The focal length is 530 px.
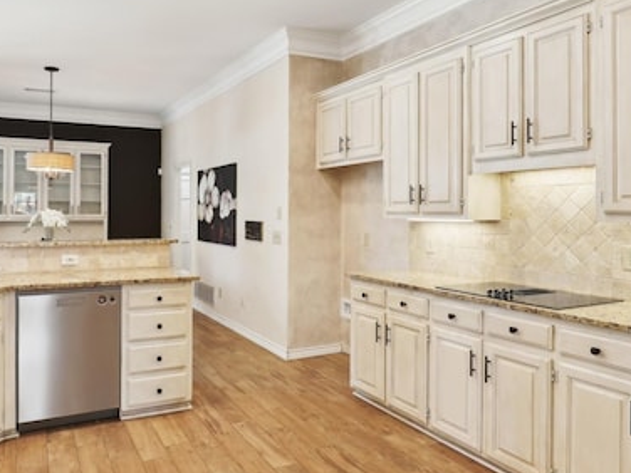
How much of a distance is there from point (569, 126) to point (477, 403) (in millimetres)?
1484

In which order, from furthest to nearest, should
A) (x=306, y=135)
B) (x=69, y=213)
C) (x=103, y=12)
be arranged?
(x=69, y=213) > (x=306, y=135) > (x=103, y=12)

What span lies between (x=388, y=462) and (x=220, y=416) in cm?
114

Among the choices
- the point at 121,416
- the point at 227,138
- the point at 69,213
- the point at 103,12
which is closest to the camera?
the point at 121,416

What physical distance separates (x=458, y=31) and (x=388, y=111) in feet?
2.37

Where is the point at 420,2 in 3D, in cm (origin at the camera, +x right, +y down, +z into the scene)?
(77, -176, 399)

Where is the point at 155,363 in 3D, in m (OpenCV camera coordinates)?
(-1.06, 0.83, 3.47)

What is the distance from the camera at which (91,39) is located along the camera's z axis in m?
4.71

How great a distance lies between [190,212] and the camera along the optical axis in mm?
7424

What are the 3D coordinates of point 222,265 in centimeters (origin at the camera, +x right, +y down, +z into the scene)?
(-111, 34, 619)

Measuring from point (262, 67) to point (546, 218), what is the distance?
3055mm

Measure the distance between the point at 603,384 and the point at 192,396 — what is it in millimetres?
2531

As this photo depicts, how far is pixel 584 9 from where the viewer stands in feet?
8.66

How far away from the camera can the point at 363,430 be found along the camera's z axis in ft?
11.2

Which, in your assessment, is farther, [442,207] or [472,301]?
[442,207]

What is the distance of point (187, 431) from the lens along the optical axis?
3.30 meters

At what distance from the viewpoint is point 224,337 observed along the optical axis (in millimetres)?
5546

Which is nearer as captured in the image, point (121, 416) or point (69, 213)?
point (121, 416)

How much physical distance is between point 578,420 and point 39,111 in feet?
25.8

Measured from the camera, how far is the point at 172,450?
9.99 ft

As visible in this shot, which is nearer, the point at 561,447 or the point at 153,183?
the point at 561,447

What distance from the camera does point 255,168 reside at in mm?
5321

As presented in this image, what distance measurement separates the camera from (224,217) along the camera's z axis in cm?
607
